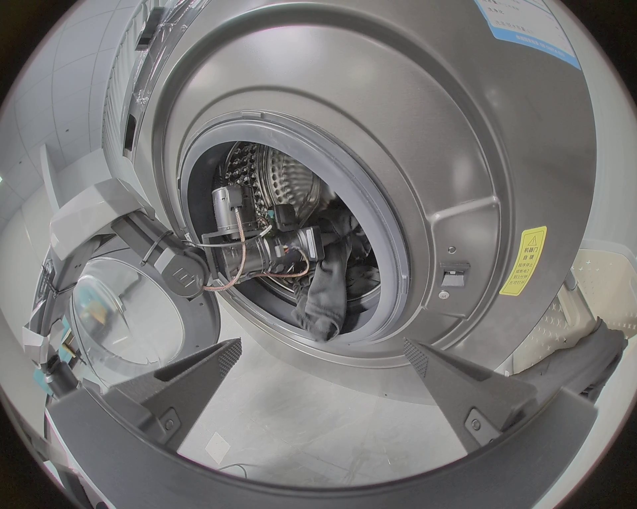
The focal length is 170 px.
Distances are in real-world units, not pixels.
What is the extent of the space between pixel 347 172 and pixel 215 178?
0.219 m

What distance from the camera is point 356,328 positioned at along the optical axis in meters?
0.225

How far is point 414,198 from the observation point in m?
0.090

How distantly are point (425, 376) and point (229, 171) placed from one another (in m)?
0.311

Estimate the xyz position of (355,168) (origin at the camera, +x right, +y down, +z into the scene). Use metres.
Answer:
(0.020, -0.048, 0.090)

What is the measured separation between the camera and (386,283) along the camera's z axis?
5.18 inches

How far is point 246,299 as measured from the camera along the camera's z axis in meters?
0.315

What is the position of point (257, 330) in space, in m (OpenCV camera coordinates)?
(-0.156, 0.194, 0.405)

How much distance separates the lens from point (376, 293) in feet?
0.794

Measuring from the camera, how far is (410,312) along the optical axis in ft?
0.477

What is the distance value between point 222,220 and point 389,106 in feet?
0.677

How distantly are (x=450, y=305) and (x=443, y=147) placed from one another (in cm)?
11.9

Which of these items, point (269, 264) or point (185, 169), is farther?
point (269, 264)

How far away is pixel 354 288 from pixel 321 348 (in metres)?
0.133

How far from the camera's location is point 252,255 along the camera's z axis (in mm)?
215

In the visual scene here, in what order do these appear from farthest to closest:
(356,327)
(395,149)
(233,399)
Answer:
(233,399) → (356,327) → (395,149)

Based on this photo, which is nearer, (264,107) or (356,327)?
(264,107)

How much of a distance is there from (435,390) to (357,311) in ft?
0.663

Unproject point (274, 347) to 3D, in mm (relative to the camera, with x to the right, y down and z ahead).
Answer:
(-130, 270, 455)

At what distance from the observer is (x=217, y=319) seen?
338 millimetres

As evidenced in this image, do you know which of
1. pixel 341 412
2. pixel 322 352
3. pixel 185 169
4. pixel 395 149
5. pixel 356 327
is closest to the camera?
pixel 395 149

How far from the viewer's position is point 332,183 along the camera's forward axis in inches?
4.04
